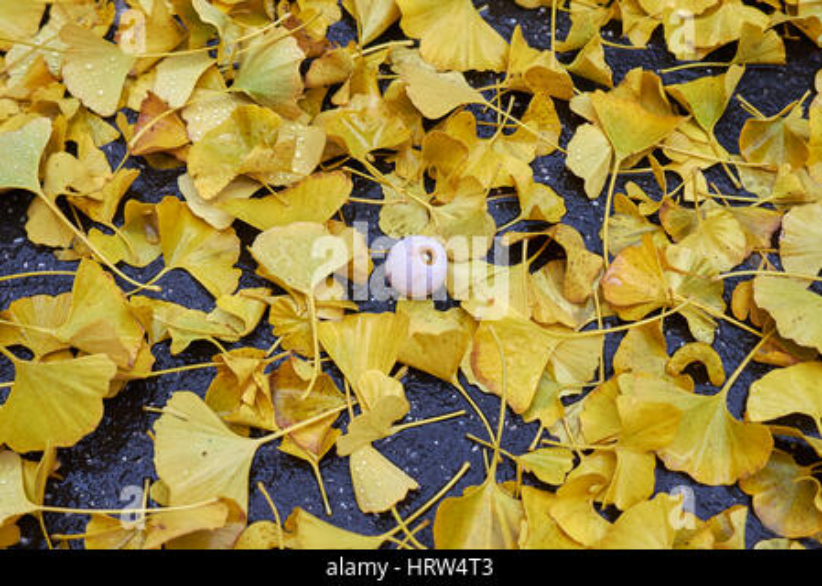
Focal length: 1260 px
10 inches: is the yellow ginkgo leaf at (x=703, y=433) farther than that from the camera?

Yep.

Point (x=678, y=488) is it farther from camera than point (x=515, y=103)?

Nope.

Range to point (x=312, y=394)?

Looks like 20.5 inches.

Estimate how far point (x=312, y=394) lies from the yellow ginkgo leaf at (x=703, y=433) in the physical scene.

About 6.3 inches, straight-line.

